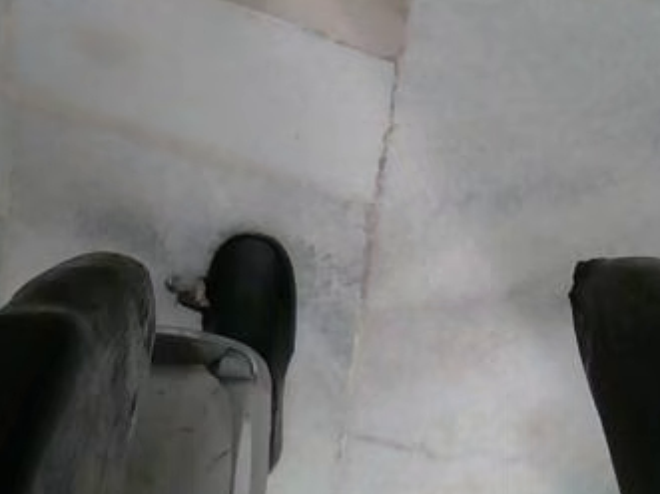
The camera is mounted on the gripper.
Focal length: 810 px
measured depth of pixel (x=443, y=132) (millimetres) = 630
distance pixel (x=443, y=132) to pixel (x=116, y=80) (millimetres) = 256
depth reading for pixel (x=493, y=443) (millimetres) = 653
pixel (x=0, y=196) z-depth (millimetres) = 620
